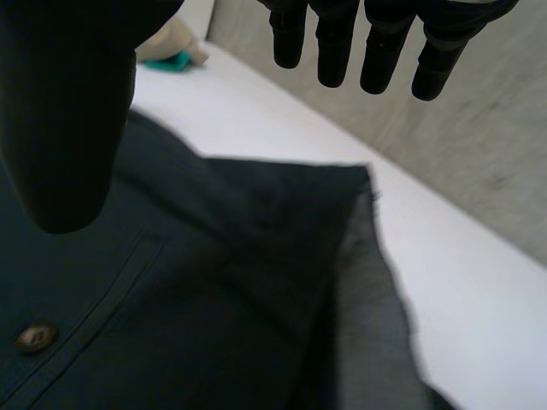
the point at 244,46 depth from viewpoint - 84.9 cm
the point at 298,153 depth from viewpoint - 51.3 cm
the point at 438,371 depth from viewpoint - 26.7 cm
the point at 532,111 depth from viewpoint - 49.7 cm
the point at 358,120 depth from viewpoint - 68.4 cm
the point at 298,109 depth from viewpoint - 70.4 cm
